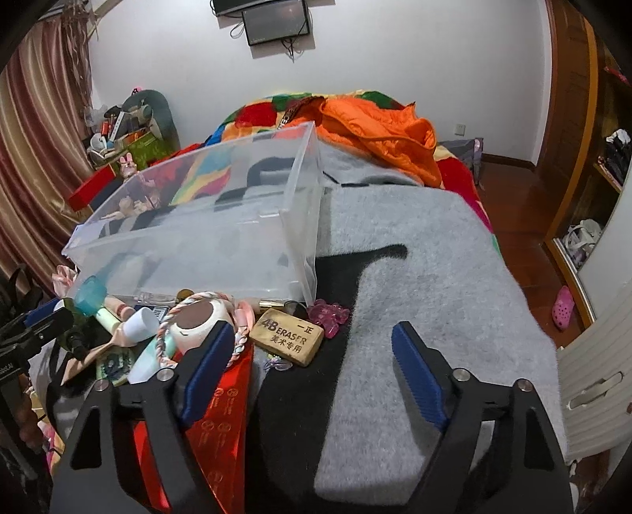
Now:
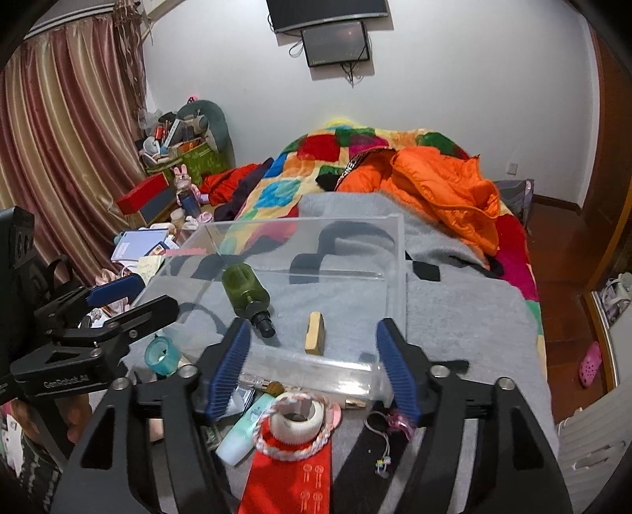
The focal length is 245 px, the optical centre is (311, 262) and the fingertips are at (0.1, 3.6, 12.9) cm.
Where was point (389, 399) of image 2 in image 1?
[311, 296]
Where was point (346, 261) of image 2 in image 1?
[270, 186]
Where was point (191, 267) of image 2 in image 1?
[128, 225]
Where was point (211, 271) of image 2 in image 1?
[145, 222]
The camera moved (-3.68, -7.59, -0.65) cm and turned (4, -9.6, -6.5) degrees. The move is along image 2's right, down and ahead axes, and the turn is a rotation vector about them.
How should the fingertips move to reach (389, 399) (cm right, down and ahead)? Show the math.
Same point in image 1: (311, 296)
Lens distortion: too large to triangulate
Depth: about 15.7 cm
Right of the camera: about 5.9 cm
Down from the camera: about 10.4 cm
Offset = (right, down, depth) - fingertips = (5.9, 10.4, 15.7) - (0.1, 3.6, 12.9) = (5.8, 6.8, 2.8) cm
Between the fingers? no
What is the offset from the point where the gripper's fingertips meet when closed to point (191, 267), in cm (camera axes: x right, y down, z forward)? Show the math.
Same point in image 1: (128, 225)
Lens distortion: too large to triangulate
Depth: about 29.3 cm
Right of the camera: about -15.7 cm
Down from the camera: about 0.6 cm
Offset = (right, down, depth) - fingertips = (-15.7, 0.6, 29.3) - (0.1, 3.6, 12.9) = (-15.8, -3.0, 16.4) cm
Between the fingers? no
